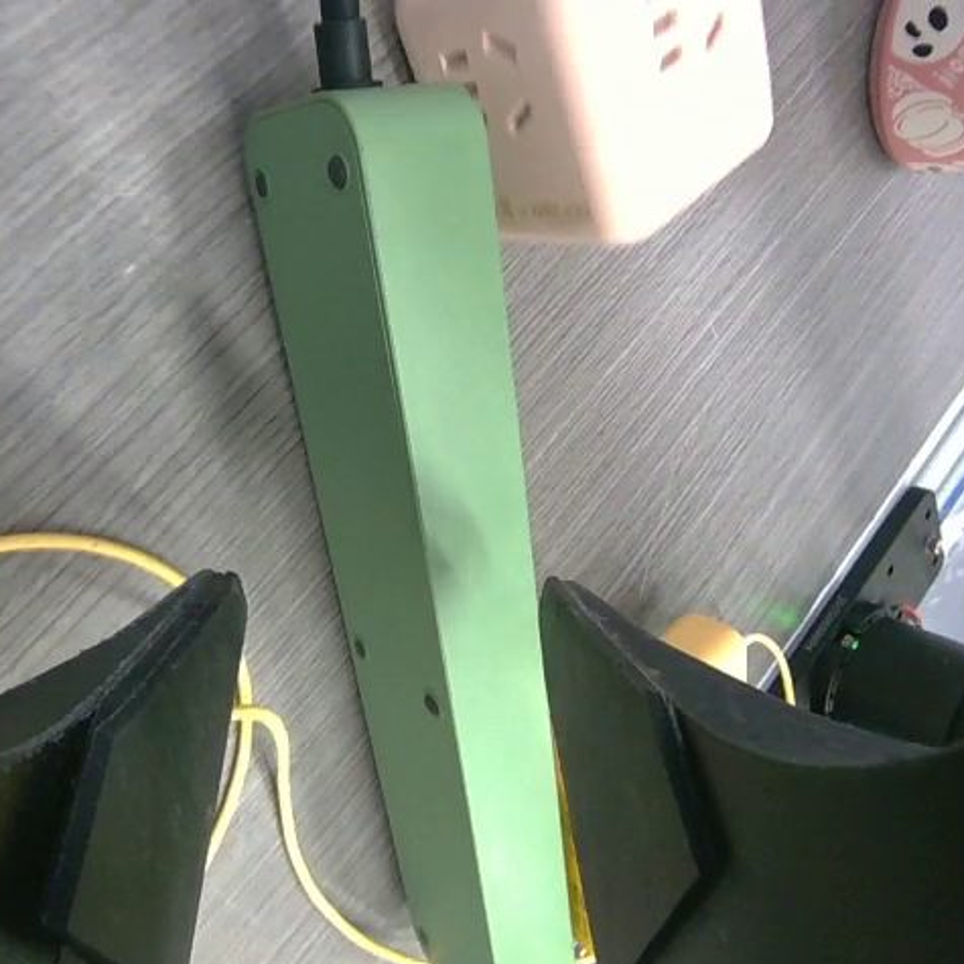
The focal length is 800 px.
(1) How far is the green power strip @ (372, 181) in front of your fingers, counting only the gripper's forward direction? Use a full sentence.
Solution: Measured along the approach axis, the fingertips are short of the green power strip @ (372, 181) by 4.3 centimetres.
